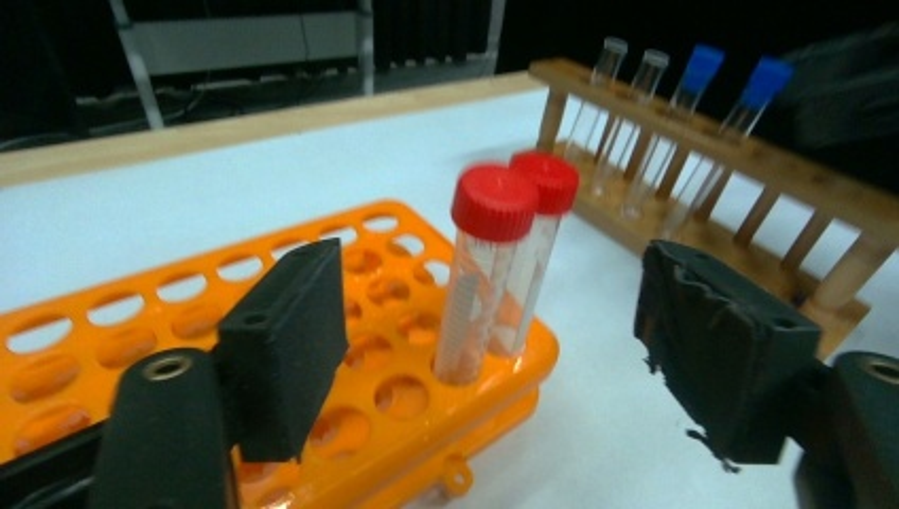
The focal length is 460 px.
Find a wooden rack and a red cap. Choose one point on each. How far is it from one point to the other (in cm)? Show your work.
Wooden rack: at (840, 198), depth ≈ 21.3 cm
Red cap: at (495, 200), depth ≈ 10.8 cm
Difference in the image plane ≈ 17.2 cm
Depth difference = 21.3 − 10.8 = 10.5 cm
Total distance = √(difference in the image plane² + depth difference²) = √(17.2² + 10.5²) = 20.2 cm
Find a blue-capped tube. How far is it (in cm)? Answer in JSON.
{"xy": [700, 191], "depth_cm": 29.0}
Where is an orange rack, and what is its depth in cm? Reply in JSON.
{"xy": [401, 429], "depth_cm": 14.2}
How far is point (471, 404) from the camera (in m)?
0.153
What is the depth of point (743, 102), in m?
0.243
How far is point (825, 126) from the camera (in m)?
0.209
